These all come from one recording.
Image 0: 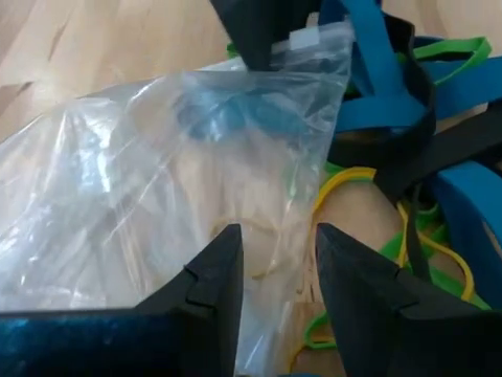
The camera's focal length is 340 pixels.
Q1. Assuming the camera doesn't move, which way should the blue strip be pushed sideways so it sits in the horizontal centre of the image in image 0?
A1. Left.

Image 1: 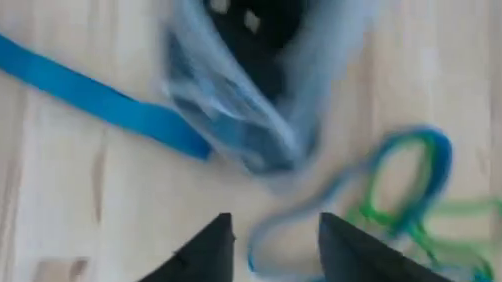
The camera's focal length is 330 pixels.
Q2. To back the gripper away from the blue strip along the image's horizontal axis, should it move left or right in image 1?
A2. Right.

